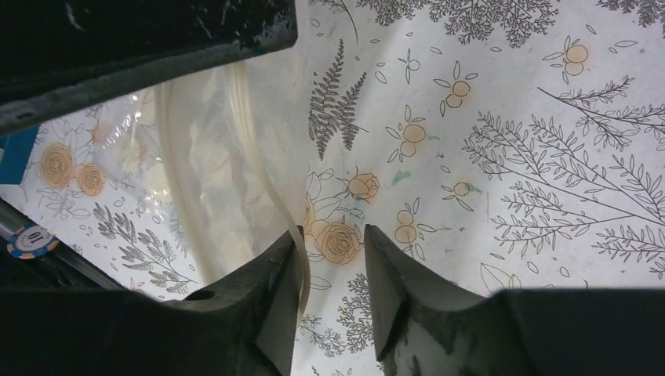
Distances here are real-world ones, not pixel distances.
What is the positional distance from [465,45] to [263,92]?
5.01 inches

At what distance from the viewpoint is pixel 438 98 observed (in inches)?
7.92

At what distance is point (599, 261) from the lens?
17.7 centimetres

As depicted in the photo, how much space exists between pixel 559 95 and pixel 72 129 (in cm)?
35.8

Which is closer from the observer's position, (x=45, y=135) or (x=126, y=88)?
(x=126, y=88)

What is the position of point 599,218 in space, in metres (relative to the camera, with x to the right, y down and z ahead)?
(0.140, 0.014, 0.178)

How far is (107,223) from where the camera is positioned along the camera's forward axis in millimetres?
271

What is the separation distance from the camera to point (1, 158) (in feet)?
0.92

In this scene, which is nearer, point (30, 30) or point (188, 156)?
point (30, 30)

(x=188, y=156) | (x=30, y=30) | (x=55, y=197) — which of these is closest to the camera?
(x=30, y=30)

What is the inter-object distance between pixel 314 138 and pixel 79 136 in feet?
0.69

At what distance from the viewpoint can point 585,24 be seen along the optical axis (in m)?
0.18

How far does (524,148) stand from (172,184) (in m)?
0.24

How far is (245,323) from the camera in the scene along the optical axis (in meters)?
0.06

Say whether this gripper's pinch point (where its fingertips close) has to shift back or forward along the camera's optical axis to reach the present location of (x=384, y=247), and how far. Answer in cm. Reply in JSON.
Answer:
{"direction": "back", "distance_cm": 3.6}

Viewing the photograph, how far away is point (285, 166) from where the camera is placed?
0.22 meters

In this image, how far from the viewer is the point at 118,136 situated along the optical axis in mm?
269

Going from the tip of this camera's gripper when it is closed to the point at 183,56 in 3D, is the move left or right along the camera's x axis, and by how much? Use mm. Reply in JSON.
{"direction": "left", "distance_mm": 27}

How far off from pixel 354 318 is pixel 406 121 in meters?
0.13

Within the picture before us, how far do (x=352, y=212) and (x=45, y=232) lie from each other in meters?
0.27

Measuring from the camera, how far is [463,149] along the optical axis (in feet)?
0.65

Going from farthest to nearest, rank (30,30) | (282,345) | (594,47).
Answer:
(594,47), (282,345), (30,30)

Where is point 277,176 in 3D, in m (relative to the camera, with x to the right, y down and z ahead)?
(-0.038, -0.010, 0.223)

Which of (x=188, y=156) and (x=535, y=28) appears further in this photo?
(x=188, y=156)

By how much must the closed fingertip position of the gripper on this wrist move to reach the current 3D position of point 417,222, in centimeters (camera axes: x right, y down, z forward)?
(5.0, 0.0, 5.5)

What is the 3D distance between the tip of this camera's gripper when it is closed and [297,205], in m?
0.08

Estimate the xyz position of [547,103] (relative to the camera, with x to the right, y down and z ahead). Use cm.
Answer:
(11.7, -4.9, 18.5)
